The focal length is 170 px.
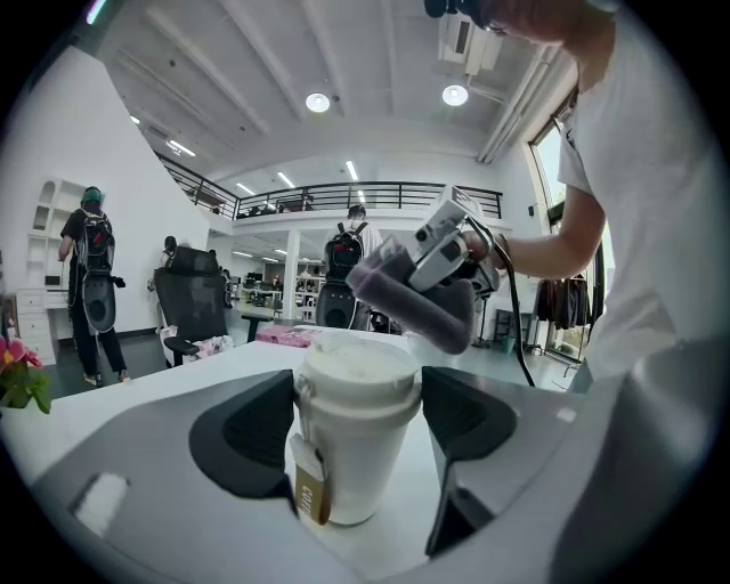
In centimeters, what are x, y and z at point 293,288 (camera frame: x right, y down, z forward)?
(-168.2, -0.8, 422.5)

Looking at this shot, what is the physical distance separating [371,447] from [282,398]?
6.2cm

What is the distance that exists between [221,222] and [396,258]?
5.836 metres

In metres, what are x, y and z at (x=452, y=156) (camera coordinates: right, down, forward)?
(2.448, -3.492, 3.581)

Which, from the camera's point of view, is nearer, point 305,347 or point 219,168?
point 305,347

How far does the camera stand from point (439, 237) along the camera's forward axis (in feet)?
0.722

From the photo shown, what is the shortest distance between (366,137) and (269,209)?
3.461 m

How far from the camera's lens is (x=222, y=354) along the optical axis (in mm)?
438

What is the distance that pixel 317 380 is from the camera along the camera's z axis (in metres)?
0.085

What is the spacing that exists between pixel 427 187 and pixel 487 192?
155.4 cm

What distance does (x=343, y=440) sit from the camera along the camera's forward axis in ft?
0.241

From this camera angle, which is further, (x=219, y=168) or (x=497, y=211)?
(x=219, y=168)

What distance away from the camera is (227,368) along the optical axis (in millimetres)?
366

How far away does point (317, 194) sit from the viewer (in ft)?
14.552

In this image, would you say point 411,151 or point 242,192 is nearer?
point 411,151

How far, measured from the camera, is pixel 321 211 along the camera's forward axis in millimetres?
3972

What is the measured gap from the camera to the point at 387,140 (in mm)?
3769

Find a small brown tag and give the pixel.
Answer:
(308, 493)
